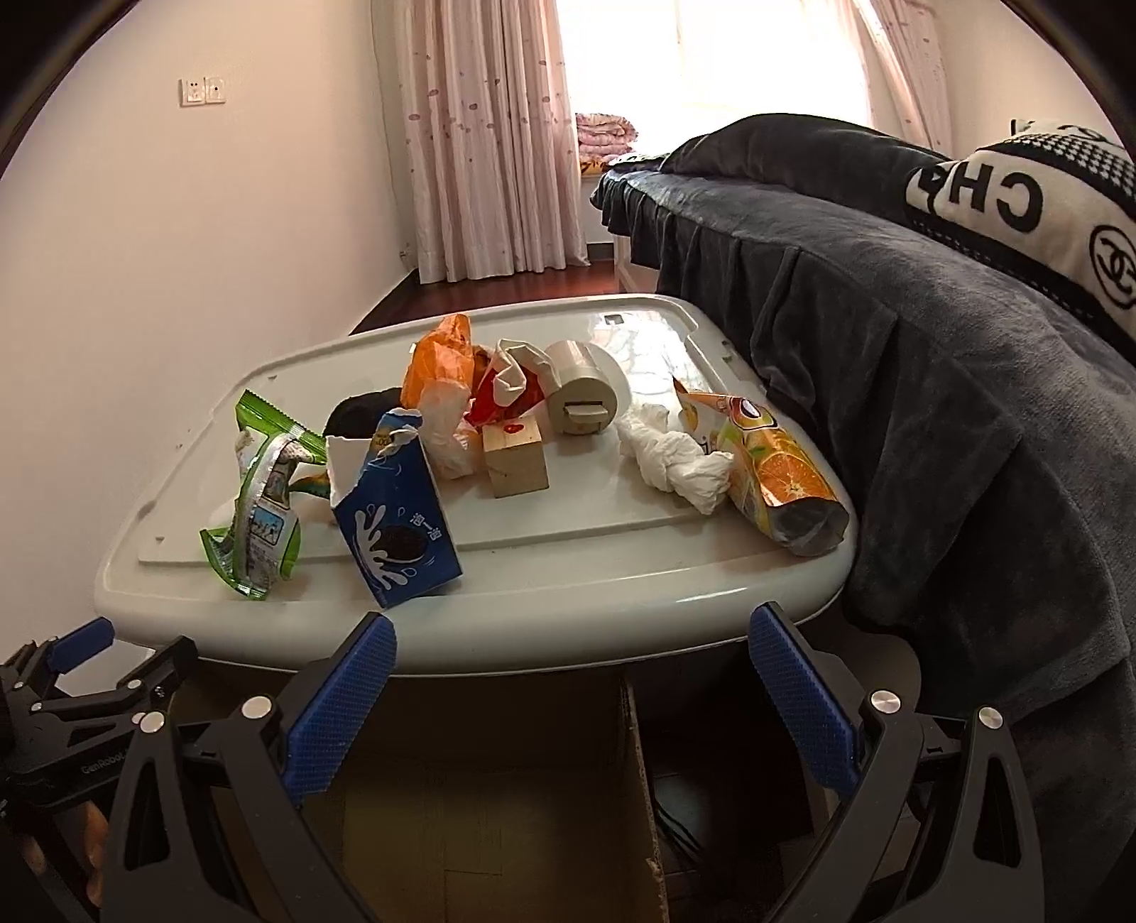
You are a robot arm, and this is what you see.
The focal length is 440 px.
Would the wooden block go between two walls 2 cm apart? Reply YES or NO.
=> NO.
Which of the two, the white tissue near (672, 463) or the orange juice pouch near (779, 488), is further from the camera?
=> white tissue
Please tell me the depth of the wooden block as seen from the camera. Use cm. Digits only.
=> 25.2
